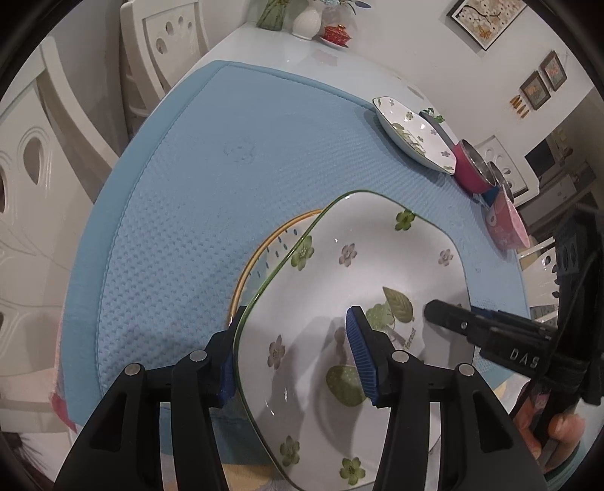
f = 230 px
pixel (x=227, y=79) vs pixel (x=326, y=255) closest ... pixel (x=326, y=255)
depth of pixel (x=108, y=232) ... 12.7 centimeters
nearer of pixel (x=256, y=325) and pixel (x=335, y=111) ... pixel (x=256, y=325)
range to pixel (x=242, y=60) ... 31.2 centimeters
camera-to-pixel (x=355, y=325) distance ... 10.1 centimeters
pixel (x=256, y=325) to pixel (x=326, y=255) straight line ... 5.4 centimeters
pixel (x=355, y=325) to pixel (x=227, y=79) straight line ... 34.2 centimeters
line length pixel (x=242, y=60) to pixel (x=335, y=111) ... 21.7 centimeters
